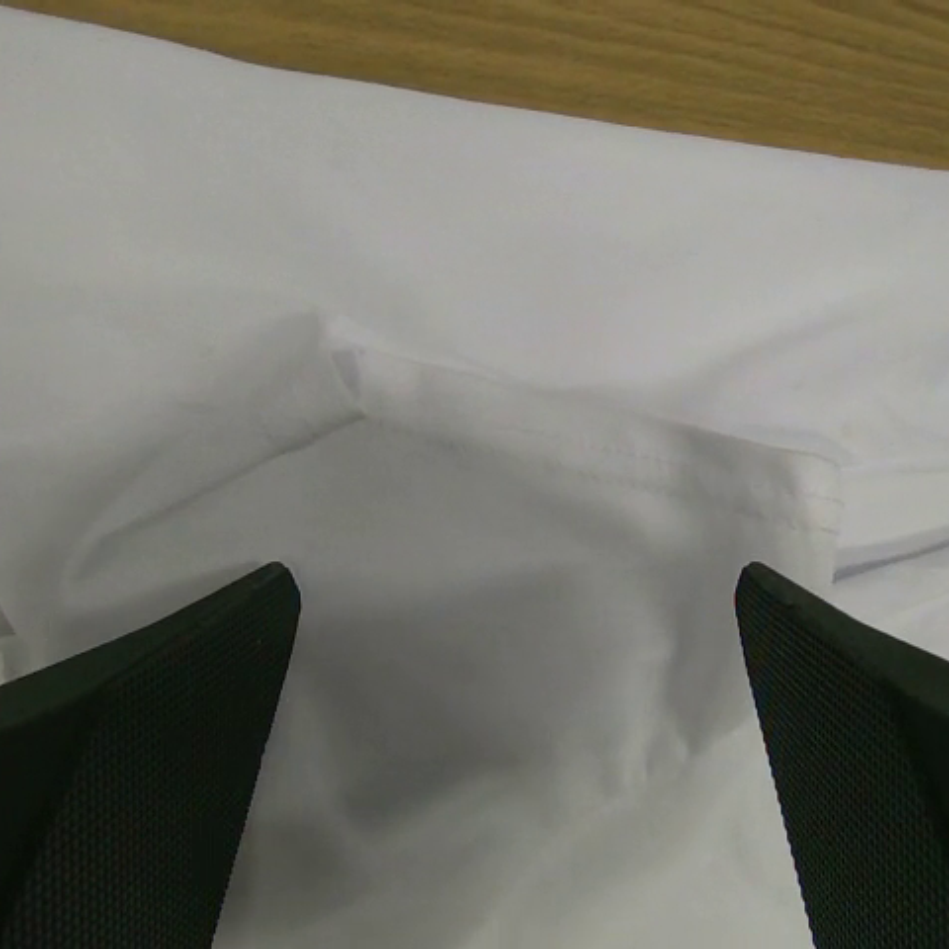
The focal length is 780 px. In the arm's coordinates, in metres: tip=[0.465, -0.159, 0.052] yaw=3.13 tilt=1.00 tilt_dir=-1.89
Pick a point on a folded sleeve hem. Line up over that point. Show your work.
Folded sleeve hem: at (590, 439)
Going straight down, the gripper lands at: (461, 573)
Offset right in the image ≈ 0.030 m
Offset up in the image ≈ 0.031 m
Image right, in the arm's axes = (cos(yaw), sin(yaw)) = (cos(3.13), sin(3.13)) = (-1.000, 0.012)
Image up, in the arm's axes = (-sin(yaw), cos(yaw)) = (-0.012, -1.000)
Move = offset right × image right + offset up × image up = 0.030 × (-1.000, 0.012) + 0.031 × (-0.012, -1.000) = (-0.030, -0.031) m
Target = tip + move = (0.465, -0.159) + (-0.030, -0.031) = (0.435, -0.190) m
Distance to move = √((-0.030)² + (-0.031)²) = 0.043 m
Lined up before moving (within 0.02 m)? 0.043 ≥ 0.02, so no
